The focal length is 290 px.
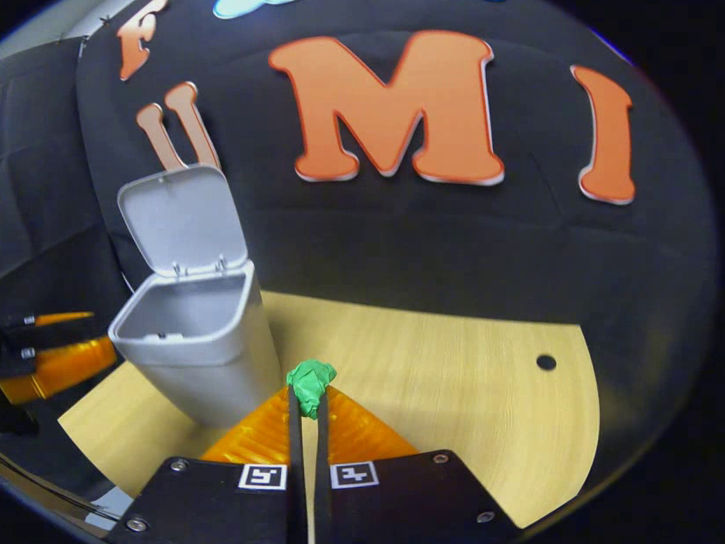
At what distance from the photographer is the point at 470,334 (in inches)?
26.89

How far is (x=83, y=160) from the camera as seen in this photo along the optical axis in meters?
0.55

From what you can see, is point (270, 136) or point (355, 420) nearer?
point (355, 420)

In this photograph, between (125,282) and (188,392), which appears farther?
(125,282)

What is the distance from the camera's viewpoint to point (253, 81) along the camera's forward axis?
0.40 meters

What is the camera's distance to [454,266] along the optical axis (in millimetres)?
601

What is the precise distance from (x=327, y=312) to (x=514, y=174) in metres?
0.61

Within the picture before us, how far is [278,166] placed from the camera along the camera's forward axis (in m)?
0.51

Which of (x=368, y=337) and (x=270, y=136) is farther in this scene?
(x=368, y=337)

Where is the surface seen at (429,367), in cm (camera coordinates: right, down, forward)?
(15.8, 23.7, 59.8)

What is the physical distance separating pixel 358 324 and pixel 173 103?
2.543 feet

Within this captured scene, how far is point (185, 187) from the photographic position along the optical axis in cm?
34.0

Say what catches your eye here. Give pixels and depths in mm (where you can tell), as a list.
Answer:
- tabletop (454, 403): 504 mm
- crumpled paper (311, 384): 135 mm
- open bin (191, 333)

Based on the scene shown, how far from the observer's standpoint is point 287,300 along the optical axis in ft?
2.76

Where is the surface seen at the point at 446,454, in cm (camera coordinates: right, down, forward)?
(3.1, 6.5, 7.2)

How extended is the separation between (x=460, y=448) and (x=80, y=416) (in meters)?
0.88

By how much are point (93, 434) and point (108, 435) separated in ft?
0.18

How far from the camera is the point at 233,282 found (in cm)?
45.8
